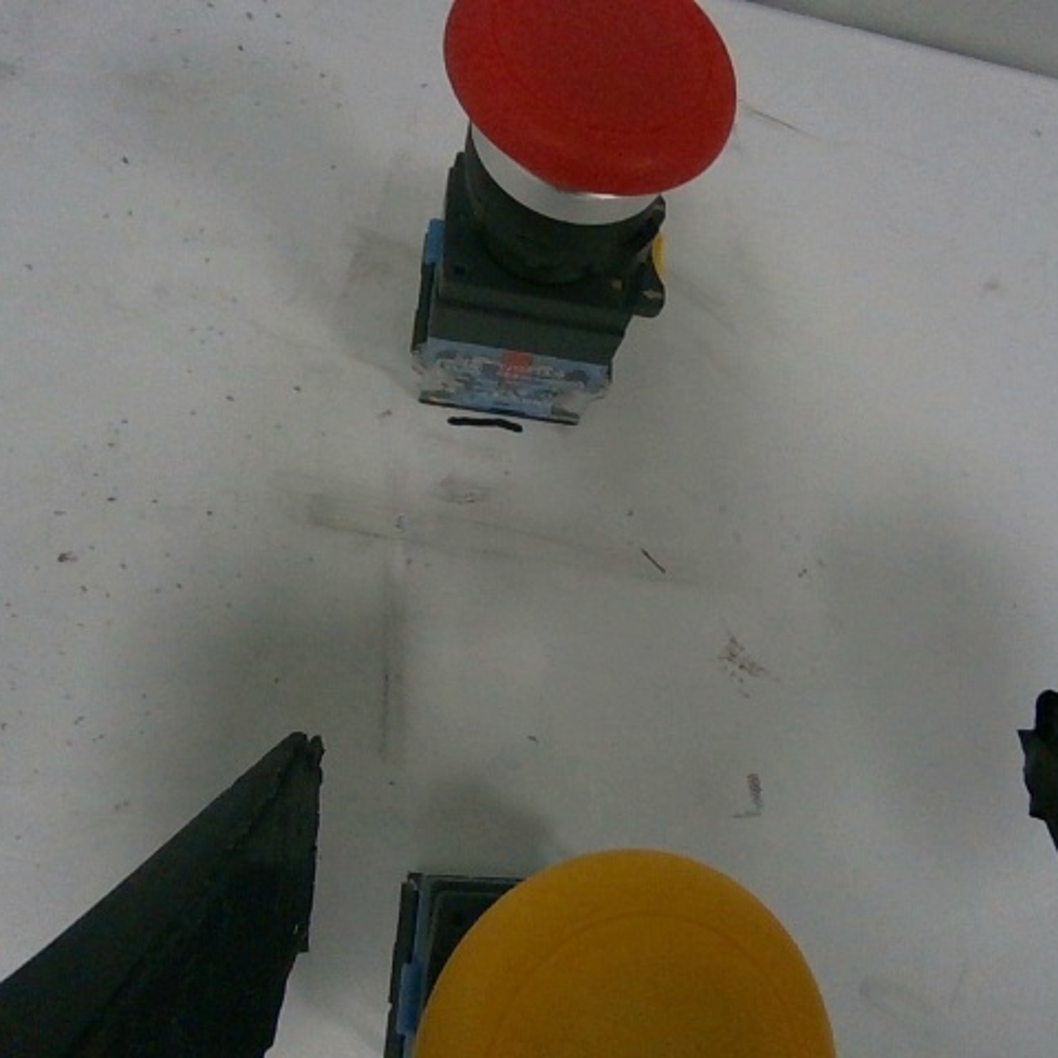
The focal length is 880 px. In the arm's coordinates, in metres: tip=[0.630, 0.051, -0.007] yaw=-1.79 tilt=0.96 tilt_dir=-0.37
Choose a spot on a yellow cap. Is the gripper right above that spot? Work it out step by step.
Yellow cap: at (620, 953)
Where the gripper would land: (534, 803)
Error right in the image ≈ -0.006 m (as if seen from straight overhead; perspective puts the point's pixel right of the landing spot)
Error up in the image ≈ -0.023 m
Image right, in the arm's axes = (cos(yaw), sin(yaw)) = (cos(-1.79), sin(-1.79)) = (-0.217, -0.976)
Image up, in the arm's axes = (-sin(yaw), cos(yaw)) = (0.976, -0.217)
Move = error right × image right + error up × image up = -0.006 × (-0.217, -0.976) + (-0.023) × (0.976, -0.217) = (-0.021, 0.011) m
New position = tip + move = (0.630, 0.051) + (-0.021, 0.011) = (0.609, 0.062) m
Length of the move = √((-0.021)² + 0.011²) = 0.024 m
Lined up (within 0.02 m)? 0.024 ≥ 0.02, so no
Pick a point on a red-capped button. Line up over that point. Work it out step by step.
Red-capped button: at (605, 93)
Where the gripper would land: (534, 803)
Error right in the image ≈ -0.009 m (as if seen from straight overhead; perspective puts the point's pixel right of the landing spot)
Error up in the image ≈ 0.077 m
Image right, in the arm's axes = (cos(yaw), sin(yaw)) = (cos(-1.79), sin(-1.79)) = (-0.217, -0.976)
Image up, in the arm's axes = (-sin(yaw), cos(yaw)) = (0.976, -0.217)
Move = error right × image right + error up × image up = -0.009 × (-0.217, -0.976) + 0.077 × (0.976, -0.217) = (0.077, -0.008) m
New position = tip + move = (0.630, 0.051) + (0.077, -0.008) = (0.707, 0.043) m
Length of the move = √(0.077² + (-0.008)²) = 0.077 m
Lined up to begin with (within 0.02 m)? 0.077 ≥ 0.02, so no
